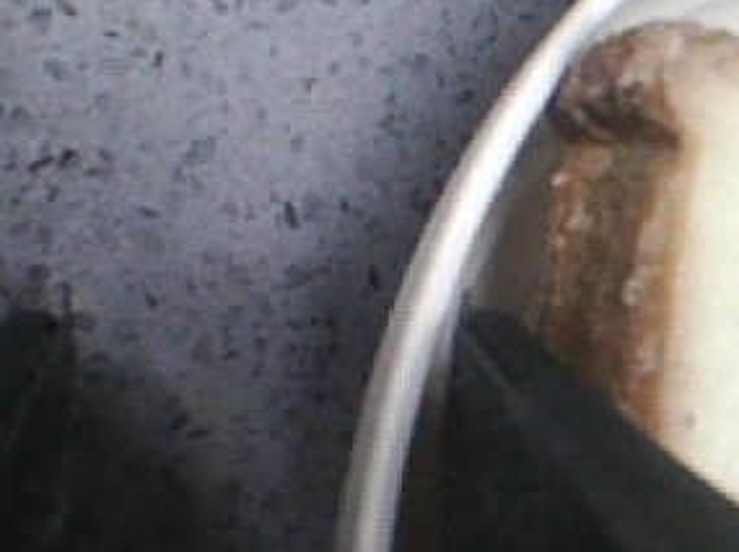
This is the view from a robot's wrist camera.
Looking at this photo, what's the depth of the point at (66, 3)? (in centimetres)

13.0

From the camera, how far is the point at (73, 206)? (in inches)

5.1

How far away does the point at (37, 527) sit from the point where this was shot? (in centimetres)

10.5

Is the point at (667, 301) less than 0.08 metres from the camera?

no

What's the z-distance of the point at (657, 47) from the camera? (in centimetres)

12.0

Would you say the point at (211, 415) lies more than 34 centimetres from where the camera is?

no

